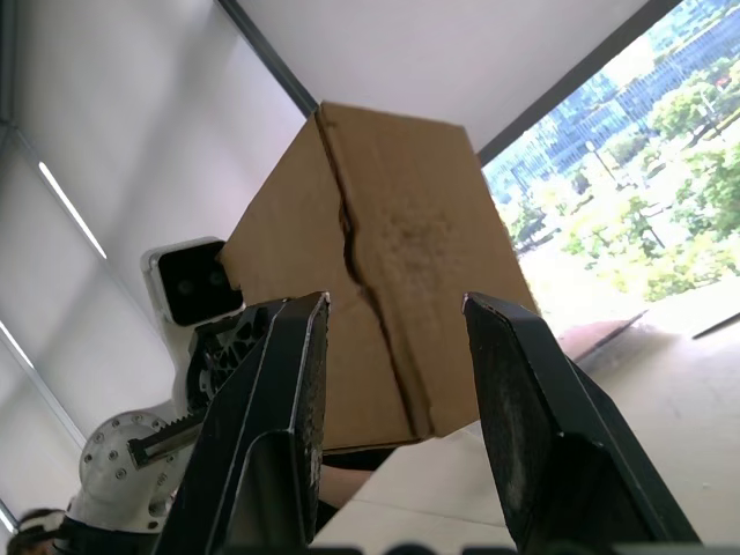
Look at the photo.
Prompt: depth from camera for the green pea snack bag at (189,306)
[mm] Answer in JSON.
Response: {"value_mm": null}

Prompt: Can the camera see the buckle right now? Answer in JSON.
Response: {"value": false}

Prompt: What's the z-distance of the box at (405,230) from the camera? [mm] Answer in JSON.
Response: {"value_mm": 124}

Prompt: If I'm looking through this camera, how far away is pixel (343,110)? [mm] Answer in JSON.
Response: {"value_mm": 125}

